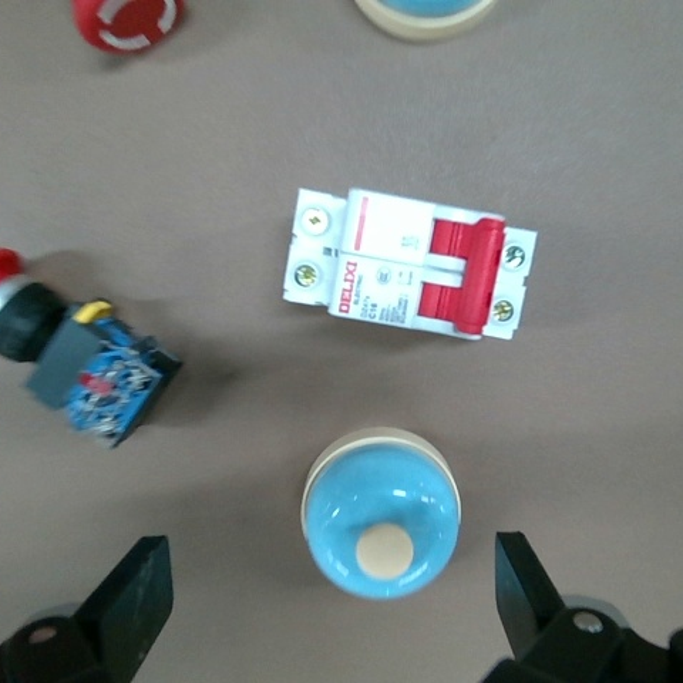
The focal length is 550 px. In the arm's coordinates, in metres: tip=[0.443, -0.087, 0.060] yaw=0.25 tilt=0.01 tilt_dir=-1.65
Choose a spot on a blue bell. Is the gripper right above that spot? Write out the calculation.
Blue bell: at (380, 534)
Where the gripper would land: (337, 505)
Offset right in the image ~ 0.015 m
Offset up in the image ~ -0.010 m
Image right, in the arm's axes = (cos(yaw), sin(yaw)) = (cos(0.25), sin(0.25)) = (0.969, 0.247)
Image up, in the arm's axes = (-sin(yaw), cos(yaw)) = (-0.247, 0.969)
Move = offset right * image right + offset up * image up = 0.015 * (0.969, 0.247) + (-0.010) * (-0.247, 0.969) = (0.017, -0.006) m
New position = tip + move = (0.443, -0.087) + (0.017, -0.006) = (0.460, -0.093) m
Length of the move = sqrt(0.017**2 + (-0.006)**2) = 0.018 m
Lined up (within 0.02 m)? 0.018 < 0.02, so yes
